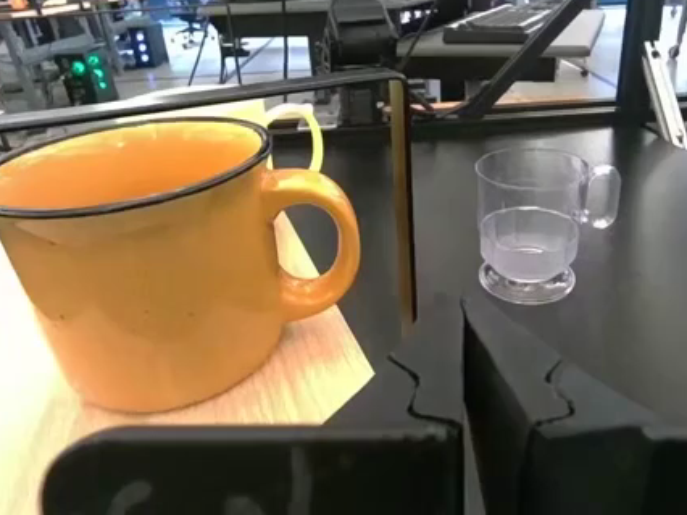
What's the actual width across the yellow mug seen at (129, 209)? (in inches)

about 4.3 in

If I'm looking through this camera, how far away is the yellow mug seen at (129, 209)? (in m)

about 0.171 m

